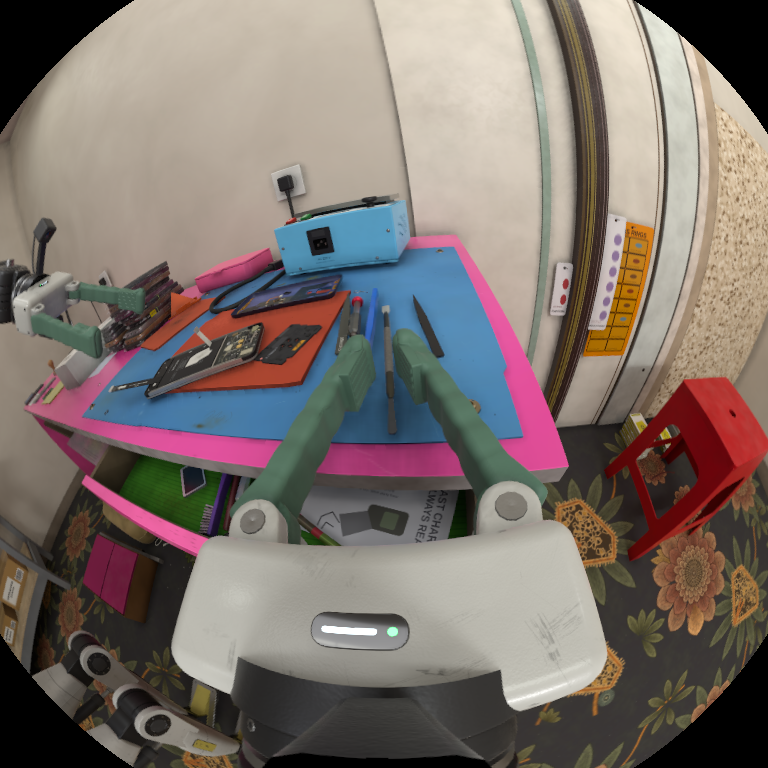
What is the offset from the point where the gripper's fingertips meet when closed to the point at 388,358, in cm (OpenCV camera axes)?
(0.4, -0.1, 4.0)

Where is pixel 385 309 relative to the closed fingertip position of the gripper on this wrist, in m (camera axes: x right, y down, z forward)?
(0.002, -0.061, 0.114)

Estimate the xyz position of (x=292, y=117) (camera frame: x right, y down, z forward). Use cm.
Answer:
(-22.4, -65.1, 42.3)

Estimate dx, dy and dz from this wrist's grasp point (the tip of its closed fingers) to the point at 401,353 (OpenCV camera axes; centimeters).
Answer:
(1.0, 0.2, -2.5)

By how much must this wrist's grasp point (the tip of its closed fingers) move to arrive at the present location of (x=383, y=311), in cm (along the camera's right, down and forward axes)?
(0.0, -5.8, 11.1)

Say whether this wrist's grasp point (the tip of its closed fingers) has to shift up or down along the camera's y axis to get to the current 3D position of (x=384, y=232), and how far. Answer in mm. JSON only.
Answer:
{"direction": "up", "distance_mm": 218}

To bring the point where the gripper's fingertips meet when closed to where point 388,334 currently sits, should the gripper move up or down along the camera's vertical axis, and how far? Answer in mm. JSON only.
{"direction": "up", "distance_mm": 25}

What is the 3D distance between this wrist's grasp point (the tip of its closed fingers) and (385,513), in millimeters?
122

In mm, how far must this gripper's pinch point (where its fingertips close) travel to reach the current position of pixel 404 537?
133

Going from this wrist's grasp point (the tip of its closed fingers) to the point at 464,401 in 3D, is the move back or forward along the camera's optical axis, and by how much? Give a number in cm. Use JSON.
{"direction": "back", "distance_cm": 6.7}

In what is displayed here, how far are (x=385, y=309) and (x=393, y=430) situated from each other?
16.6 cm

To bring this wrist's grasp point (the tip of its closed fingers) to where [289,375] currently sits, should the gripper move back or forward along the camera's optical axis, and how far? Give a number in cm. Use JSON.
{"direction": "forward", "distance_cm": 4.7}

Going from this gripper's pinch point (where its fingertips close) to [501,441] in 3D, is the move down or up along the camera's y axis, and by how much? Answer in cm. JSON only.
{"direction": "down", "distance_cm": 5.3}

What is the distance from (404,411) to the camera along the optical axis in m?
0.18

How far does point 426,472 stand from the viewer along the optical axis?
0.476 feet

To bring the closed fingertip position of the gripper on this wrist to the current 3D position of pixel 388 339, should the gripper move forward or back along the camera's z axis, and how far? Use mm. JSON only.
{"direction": "forward", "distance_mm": 62}

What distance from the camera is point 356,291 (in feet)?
1.17

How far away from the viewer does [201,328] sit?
1.189 feet
